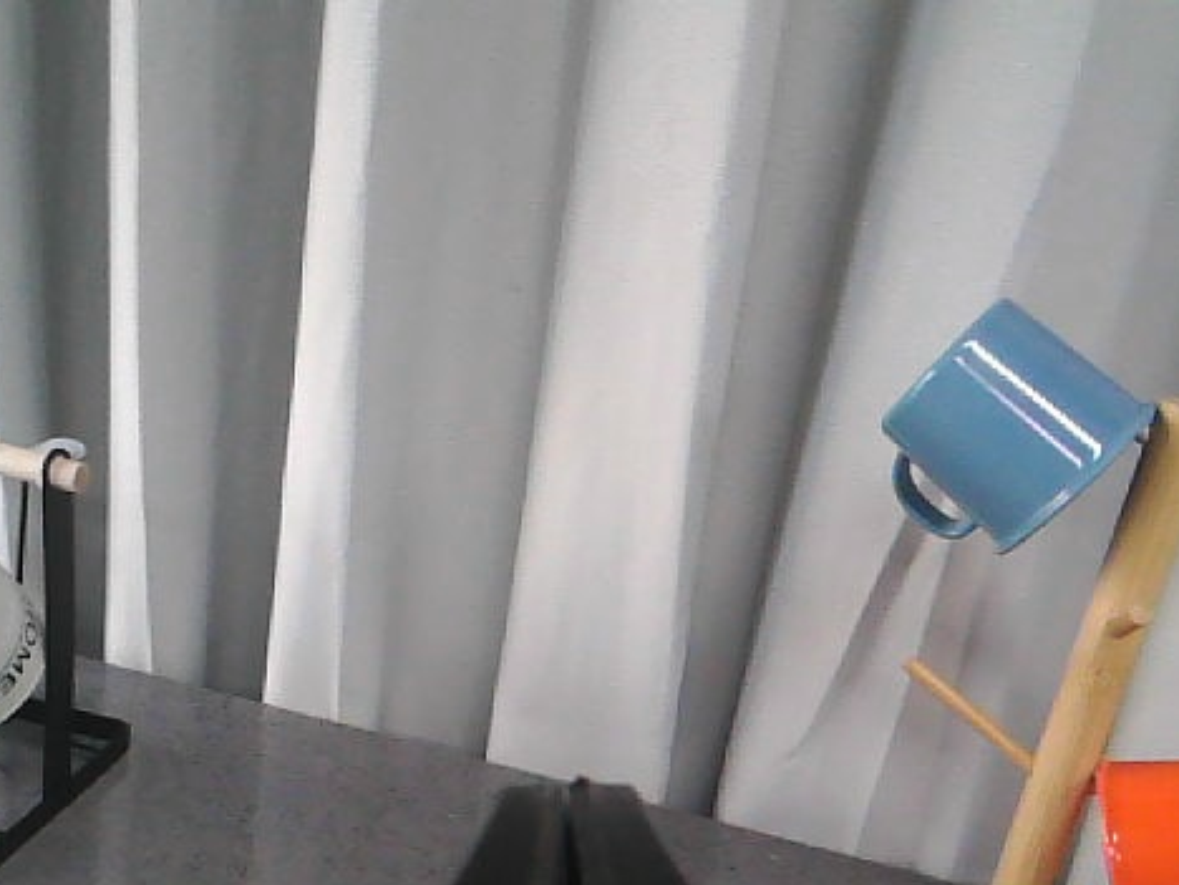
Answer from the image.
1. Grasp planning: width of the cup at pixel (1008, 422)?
roughly 66 millimetres
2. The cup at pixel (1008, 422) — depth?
roughly 428 millimetres
